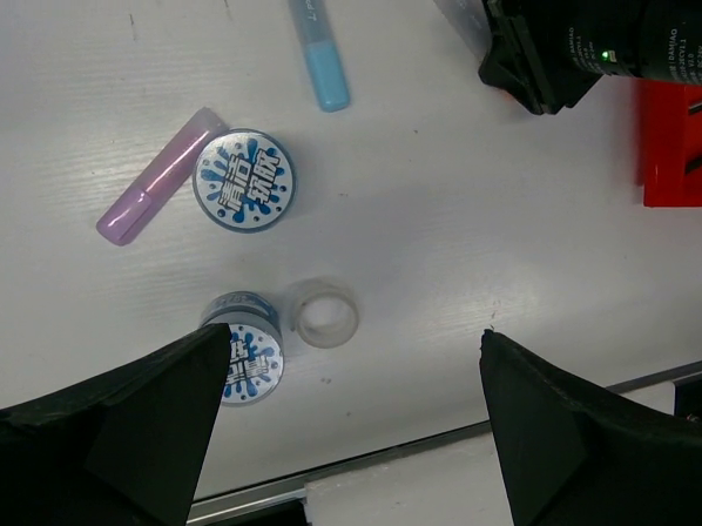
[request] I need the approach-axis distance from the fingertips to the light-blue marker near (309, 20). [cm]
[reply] 26.4cm from the fingertips.
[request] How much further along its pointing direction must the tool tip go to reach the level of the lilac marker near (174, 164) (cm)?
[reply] Roughly 19.3cm ahead of the tips.
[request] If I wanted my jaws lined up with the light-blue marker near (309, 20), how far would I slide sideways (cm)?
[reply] Something like 3.9cm left.
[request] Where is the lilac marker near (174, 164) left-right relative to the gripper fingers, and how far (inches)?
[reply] 5.4in left or so.
